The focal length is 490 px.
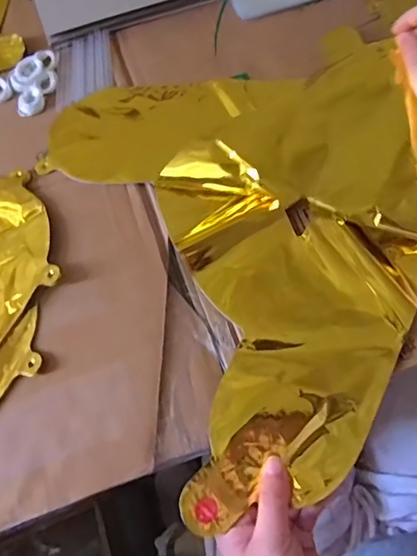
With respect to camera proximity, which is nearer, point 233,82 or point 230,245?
point 230,245

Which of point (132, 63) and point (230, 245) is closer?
point (230, 245)

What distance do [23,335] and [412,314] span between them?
30.3cm

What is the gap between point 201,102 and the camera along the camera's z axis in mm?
453

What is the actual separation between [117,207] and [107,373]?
13.9 cm

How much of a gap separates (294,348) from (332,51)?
0.298 meters

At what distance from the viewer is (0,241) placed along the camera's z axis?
1.387 feet

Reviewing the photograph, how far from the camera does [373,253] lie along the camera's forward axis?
1.303ft

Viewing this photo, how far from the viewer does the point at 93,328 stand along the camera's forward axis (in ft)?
1.283

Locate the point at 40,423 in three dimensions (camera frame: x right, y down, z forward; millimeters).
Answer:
(-121, 103, 376)

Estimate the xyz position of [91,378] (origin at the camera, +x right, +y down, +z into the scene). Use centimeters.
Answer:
(-8.7, 7.2, 38.1)

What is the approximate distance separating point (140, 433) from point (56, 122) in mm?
289

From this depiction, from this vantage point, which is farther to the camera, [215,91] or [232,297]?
[215,91]

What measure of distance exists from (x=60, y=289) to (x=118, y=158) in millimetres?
132

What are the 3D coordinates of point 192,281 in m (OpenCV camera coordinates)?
(-0.012, 0.001, 0.403)

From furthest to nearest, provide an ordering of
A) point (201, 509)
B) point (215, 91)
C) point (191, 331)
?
1. point (215, 91)
2. point (191, 331)
3. point (201, 509)

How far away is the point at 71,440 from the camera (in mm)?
372

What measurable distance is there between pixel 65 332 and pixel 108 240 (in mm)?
81

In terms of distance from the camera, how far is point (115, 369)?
0.381 metres

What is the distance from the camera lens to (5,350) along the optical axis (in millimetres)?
391

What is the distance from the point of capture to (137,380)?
1.241 feet

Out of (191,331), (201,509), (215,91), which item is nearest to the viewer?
(201,509)

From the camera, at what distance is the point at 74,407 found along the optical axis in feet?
1.236
